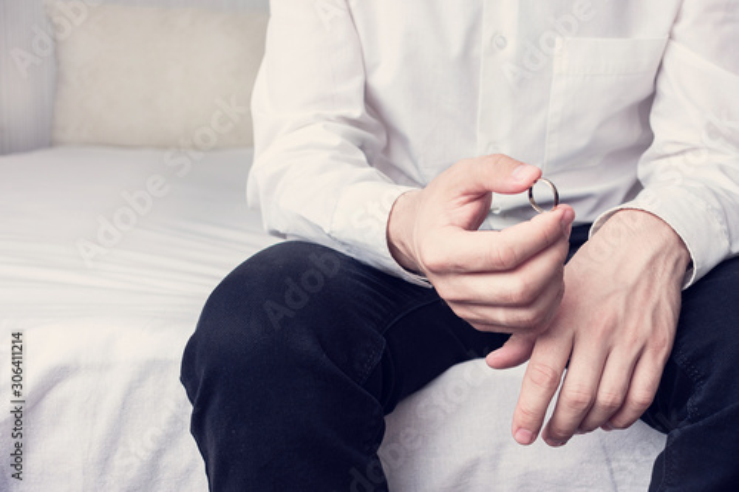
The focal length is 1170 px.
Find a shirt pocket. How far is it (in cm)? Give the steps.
Pixel: (599, 99)
Edges: (562, 170), (633, 39)
Span in pixels = sqrt((633 - 562)^2 + (170 - 39)^2) = 149 px
Real span ≈ 13.8 cm
Depth = focal length * real span / span in pixels = 1170 * 13.8 / 149 = 108.4 cm
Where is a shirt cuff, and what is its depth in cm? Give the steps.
Pixel: (683, 225)
Edges: (634, 198), (724, 251)
Span in pixels = sqrt((724 - 634)^2 + (251 - 198)^2) = 104 px
Real span ≈ 8.2 cm
Depth = focal length * real span / span in pixels = 1170 * 8.2 / 104 = 92.2 cm
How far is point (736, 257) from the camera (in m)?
0.943
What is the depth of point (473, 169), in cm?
79.4
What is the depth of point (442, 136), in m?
1.102
